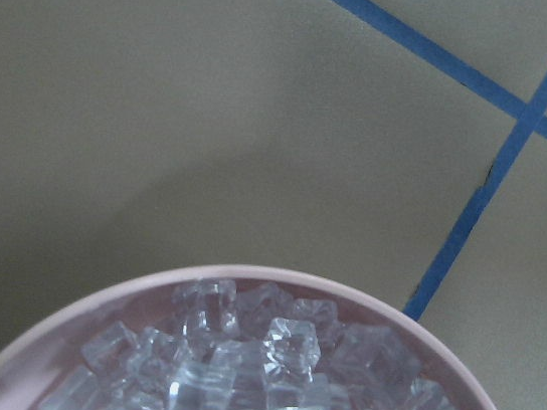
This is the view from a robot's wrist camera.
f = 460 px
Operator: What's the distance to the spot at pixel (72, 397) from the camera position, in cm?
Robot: Somewhere near 19.6 cm.
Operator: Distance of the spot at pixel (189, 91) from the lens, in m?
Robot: 0.231 m from the camera.
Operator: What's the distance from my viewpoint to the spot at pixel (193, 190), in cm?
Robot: 23.5 cm or so.
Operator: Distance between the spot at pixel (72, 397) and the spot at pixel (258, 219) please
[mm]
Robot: About 115 mm apart.
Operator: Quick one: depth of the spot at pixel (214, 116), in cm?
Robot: Depth: 23.3 cm.
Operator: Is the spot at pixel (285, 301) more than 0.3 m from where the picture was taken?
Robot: no
